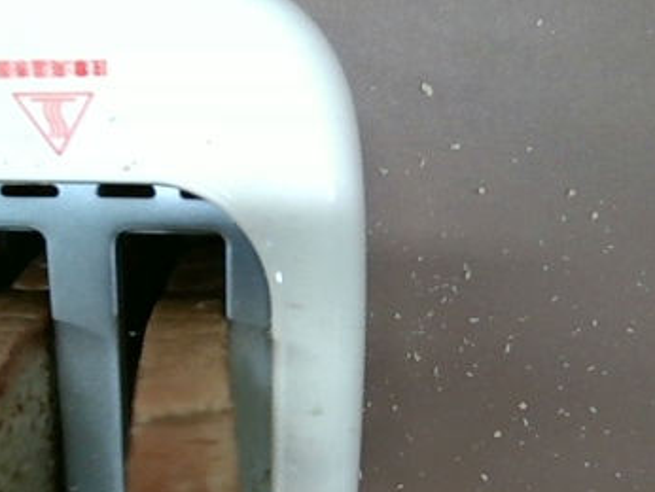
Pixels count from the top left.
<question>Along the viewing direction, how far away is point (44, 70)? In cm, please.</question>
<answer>15.4cm</answer>
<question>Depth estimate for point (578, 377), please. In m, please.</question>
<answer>0.337m</answer>
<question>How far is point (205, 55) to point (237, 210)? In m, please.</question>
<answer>0.033m</answer>
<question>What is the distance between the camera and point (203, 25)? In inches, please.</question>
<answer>6.1in</answer>
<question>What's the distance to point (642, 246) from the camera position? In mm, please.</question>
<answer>329mm</answer>
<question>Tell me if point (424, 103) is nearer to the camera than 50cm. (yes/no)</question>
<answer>Yes</answer>
